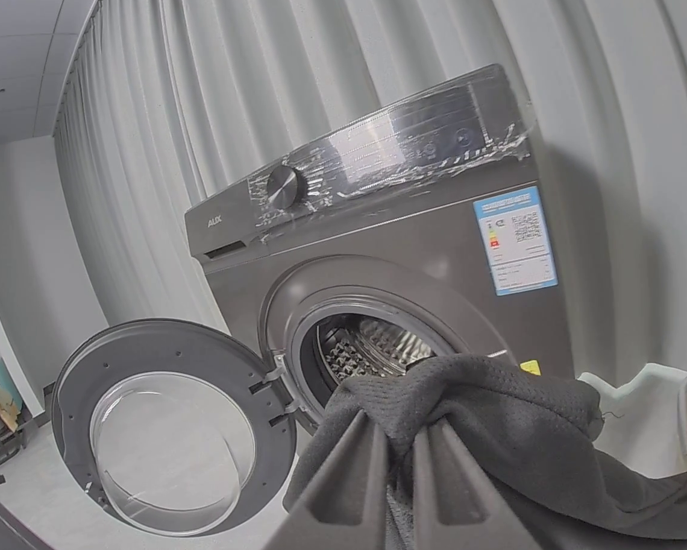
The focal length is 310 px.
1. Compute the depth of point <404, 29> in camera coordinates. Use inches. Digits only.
26.9
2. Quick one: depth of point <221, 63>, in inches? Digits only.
42.0
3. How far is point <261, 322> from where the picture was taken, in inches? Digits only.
22.7
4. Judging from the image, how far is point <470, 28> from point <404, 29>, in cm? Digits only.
19.4
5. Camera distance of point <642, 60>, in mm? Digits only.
404
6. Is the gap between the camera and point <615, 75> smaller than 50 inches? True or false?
true
